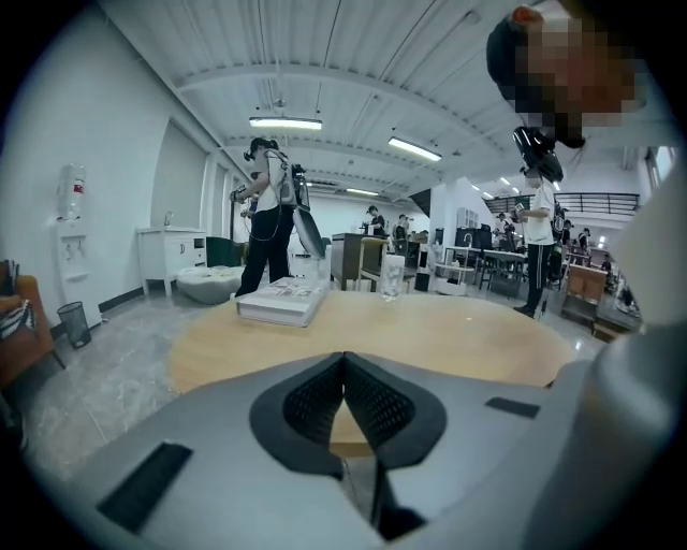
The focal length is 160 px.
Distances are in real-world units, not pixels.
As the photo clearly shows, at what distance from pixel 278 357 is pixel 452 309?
1.648ft

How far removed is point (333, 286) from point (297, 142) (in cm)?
304.6

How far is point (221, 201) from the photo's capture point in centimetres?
332.9

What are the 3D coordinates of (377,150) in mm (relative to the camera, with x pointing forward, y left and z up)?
(3060, -800, 2749)

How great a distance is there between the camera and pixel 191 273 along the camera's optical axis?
1.385m

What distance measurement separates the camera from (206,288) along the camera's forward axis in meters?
1.247

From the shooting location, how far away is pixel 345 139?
272.5 centimetres

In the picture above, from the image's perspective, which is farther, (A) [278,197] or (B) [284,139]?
(B) [284,139]

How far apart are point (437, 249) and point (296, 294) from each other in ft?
13.742

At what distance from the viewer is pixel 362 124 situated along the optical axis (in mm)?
2215

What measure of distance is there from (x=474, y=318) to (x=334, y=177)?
5.116 m

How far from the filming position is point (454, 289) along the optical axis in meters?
1.943

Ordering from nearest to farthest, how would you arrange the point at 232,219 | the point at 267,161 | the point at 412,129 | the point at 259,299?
the point at 259,299
the point at 267,161
the point at 412,129
the point at 232,219

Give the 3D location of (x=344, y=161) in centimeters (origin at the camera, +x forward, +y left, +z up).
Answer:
(371.4, -6.9, 292.0)

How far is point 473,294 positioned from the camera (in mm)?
2177

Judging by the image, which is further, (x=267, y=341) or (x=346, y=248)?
(x=346, y=248)

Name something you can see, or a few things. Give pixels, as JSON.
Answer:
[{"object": "glass", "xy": [393, 275]}]

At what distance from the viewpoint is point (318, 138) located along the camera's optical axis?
8.908ft
